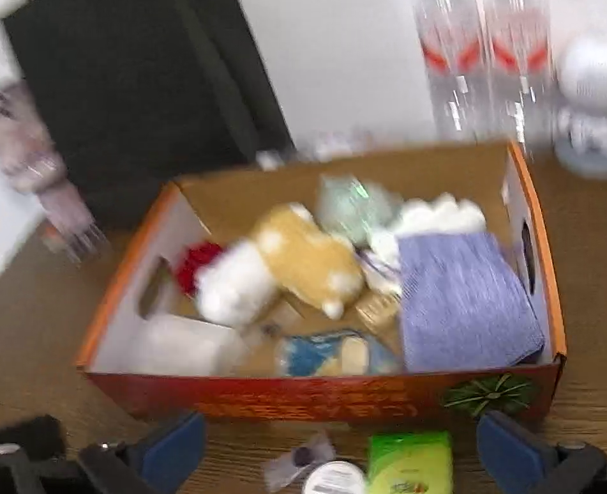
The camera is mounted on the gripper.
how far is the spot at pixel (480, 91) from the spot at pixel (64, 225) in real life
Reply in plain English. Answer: The Euclidean distance from the spot at pixel (64, 225) to the spot at pixel (480, 91) measures 55.6 cm.
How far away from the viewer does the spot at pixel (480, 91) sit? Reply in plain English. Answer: The spot at pixel (480, 91) has a depth from the camera of 41.5 cm.
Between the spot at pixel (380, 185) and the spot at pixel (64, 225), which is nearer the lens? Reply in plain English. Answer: Of the two, the spot at pixel (64, 225) and the spot at pixel (380, 185), the one nearest the camera is the spot at pixel (380, 185).
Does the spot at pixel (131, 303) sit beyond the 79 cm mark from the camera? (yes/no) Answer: no
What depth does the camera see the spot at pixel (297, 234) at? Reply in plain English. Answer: Looking through the camera, the spot at pixel (297, 234) is about 36.9 cm away.
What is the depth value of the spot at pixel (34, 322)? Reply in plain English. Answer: The depth at the spot at pixel (34, 322) is 50.6 cm.
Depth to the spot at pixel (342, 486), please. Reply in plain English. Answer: Along the camera's viewing axis, the spot at pixel (342, 486) is 25.6 cm out.
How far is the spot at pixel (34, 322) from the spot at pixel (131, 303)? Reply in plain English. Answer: The spot at pixel (34, 322) and the spot at pixel (131, 303) are 22.7 cm apart.
